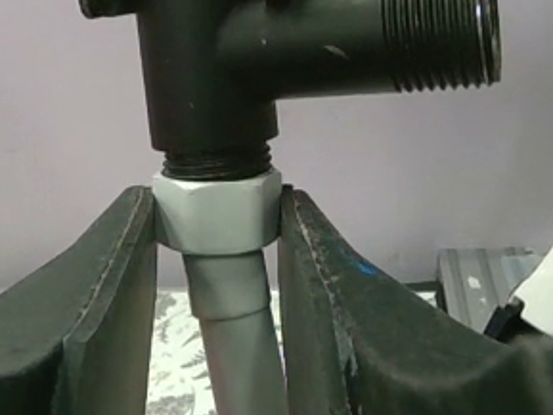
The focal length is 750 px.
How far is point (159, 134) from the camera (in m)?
0.14
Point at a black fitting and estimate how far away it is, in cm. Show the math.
Pixel: (412, 29)
Opposite edges: (218, 47), (498, 23)
Size in pixels = √((498 − 218)² + (47 − 23)²) = 281 px
Real size ≈ 4.5 cm
Distance = focal length × real size / size in pixels = 750 × 4.5 / 281 = 12.0 cm
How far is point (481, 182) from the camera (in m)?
0.75
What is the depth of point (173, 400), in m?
0.65
